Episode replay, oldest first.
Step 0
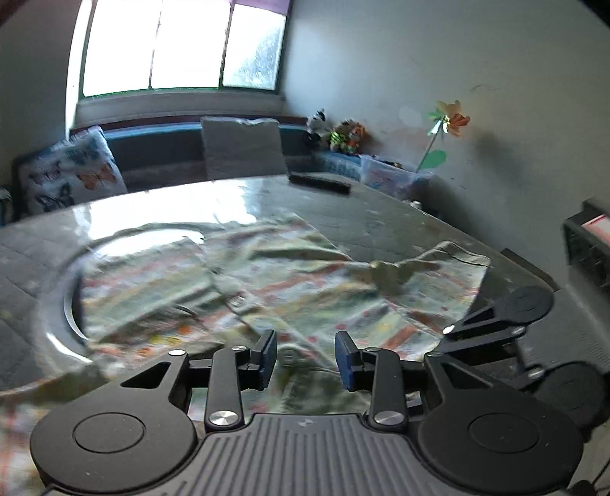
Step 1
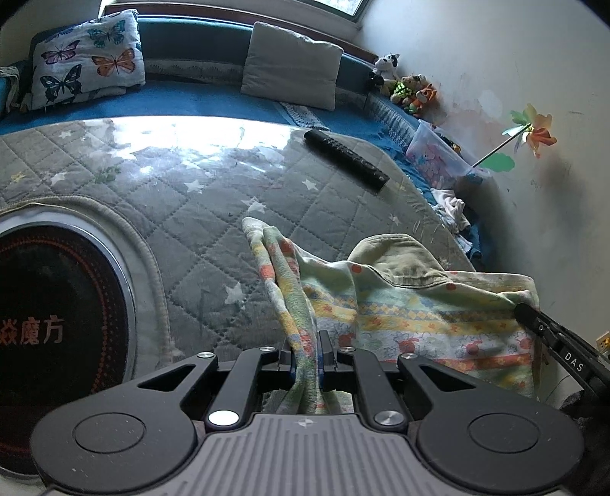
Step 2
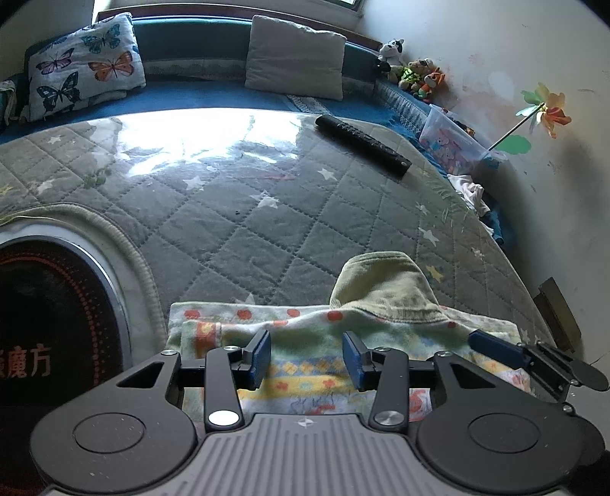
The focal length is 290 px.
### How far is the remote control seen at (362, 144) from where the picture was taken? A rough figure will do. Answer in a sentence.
It's roughly 399 mm from the lens.

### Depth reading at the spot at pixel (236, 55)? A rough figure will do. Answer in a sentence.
Its depth is about 1238 mm.

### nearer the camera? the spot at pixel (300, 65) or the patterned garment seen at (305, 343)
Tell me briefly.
Should be the patterned garment seen at (305, 343).

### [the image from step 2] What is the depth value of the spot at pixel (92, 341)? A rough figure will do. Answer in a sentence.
It's about 147 mm away.

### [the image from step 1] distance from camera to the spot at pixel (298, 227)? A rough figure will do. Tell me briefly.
Close to 318 mm.

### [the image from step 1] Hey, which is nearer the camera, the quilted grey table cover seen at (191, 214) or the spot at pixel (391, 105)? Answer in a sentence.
The quilted grey table cover seen at (191, 214) is the nearer one.

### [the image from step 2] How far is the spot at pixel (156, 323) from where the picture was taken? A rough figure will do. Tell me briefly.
Estimated at 169 mm.

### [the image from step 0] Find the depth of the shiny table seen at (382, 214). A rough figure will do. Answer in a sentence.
It's about 582 mm away.

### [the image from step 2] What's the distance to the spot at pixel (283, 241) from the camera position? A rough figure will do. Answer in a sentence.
It's 247 mm away.

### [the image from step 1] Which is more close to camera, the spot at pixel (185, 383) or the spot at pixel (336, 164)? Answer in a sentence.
The spot at pixel (185, 383) is nearer.

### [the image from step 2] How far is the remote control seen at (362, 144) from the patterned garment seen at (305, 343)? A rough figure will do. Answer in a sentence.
I'd say 340 mm.

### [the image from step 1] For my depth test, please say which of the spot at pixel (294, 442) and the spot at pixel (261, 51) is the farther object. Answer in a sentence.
The spot at pixel (261, 51) is further.

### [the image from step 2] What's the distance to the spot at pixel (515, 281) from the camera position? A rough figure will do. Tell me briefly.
Depth: 338 mm.

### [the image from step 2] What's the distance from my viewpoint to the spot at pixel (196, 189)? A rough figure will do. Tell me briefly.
Roughly 255 mm from the viewpoint.

